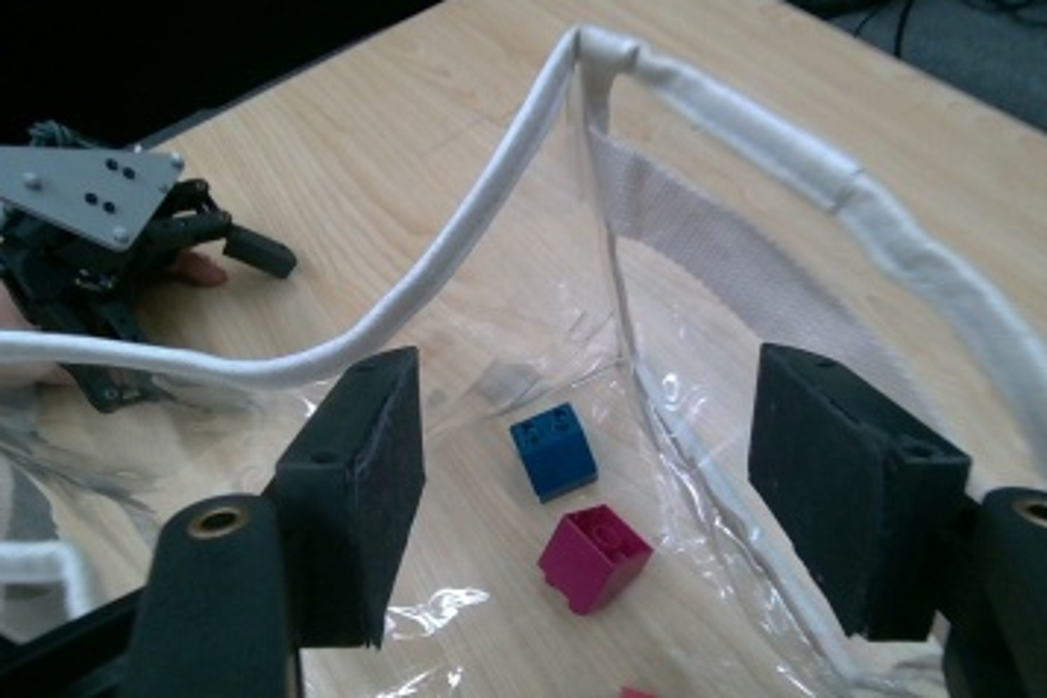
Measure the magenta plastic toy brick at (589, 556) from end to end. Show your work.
Actual size ≈ 3.9 cm
Edges: (558, 588), (622, 523)
Apparent size = √((622 − 558)² + (588 − 523)²) = 91 px
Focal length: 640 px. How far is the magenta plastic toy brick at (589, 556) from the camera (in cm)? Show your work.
Depth = focal length × actual size / apparent size = 640 × 3.9 / 91 = 27.4 cm
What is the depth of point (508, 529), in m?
0.302
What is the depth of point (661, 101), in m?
0.156
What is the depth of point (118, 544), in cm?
31.7
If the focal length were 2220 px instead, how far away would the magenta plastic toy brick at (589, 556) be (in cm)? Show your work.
Depth = focal length × actual size / apparent size = 2220 × 3.9 / 91 = 95.1 cm
